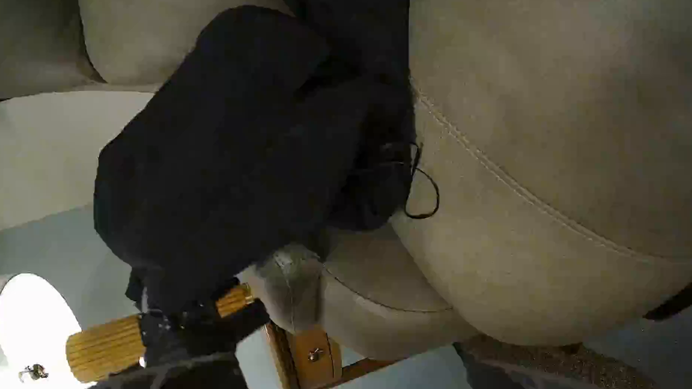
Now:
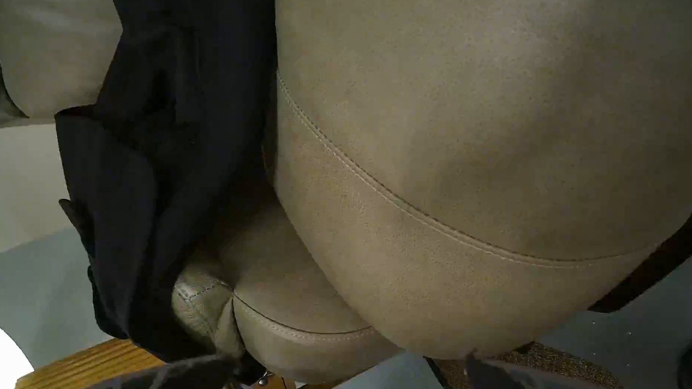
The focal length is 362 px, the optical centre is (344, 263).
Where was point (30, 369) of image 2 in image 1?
[80, 329]
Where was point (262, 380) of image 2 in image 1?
[313, 355]
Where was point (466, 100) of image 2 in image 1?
[610, 108]
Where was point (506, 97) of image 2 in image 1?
[645, 110]
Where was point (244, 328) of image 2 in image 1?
[326, 300]
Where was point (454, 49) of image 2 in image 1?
[608, 65]
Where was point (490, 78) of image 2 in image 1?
[635, 93]
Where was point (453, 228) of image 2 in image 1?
[570, 217]
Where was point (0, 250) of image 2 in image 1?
[52, 212]
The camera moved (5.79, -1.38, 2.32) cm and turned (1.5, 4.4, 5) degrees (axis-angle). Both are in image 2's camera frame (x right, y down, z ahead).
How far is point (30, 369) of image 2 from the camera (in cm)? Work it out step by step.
In image 1: (80, 329)
Lens distortion: too large to triangulate
Depth ≈ 84.5 cm
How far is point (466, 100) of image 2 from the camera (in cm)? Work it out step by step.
In image 1: (610, 108)
Lens distortion: too large to triangulate
Depth ≈ 14.2 cm
